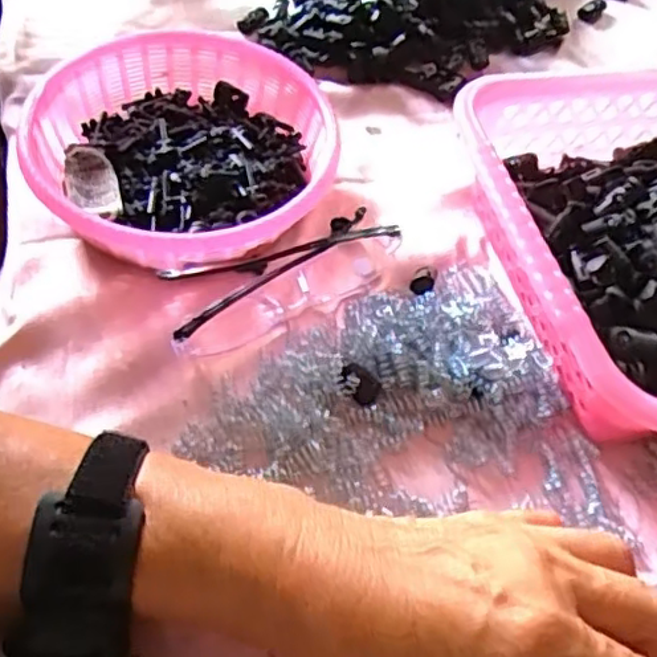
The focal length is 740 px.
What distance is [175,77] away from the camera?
0.45 meters

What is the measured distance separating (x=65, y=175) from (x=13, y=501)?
0.20m

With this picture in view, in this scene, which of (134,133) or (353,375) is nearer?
(353,375)

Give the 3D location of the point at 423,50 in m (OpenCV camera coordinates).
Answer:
(0.068, -0.199, 0.513)

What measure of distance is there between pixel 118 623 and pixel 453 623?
0.365 ft

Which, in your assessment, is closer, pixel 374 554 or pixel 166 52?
pixel 374 554

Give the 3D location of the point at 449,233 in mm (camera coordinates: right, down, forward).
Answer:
(70, -56, 432)

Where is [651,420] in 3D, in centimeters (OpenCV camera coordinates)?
(12.4, 3.4, 30.0)

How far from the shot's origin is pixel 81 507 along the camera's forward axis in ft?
0.84

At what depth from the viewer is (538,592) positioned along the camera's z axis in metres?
0.25

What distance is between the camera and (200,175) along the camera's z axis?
397 mm

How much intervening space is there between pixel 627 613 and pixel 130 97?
372mm

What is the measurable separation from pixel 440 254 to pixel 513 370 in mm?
86

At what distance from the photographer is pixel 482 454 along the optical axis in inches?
13.98

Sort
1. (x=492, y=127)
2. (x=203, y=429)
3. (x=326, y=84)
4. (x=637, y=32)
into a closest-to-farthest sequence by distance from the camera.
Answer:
(x=203, y=429), (x=492, y=127), (x=326, y=84), (x=637, y=32)

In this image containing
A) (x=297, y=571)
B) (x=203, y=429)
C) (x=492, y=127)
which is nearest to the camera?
(x=297, y=571)

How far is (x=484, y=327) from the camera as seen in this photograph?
38.1 centimetres

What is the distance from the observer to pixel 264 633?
258 mm

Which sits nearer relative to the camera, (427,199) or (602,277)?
(602,277)

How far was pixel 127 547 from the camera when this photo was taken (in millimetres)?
256

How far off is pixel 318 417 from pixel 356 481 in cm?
3.2

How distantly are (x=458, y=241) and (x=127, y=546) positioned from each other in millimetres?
256

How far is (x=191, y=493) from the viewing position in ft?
0.88
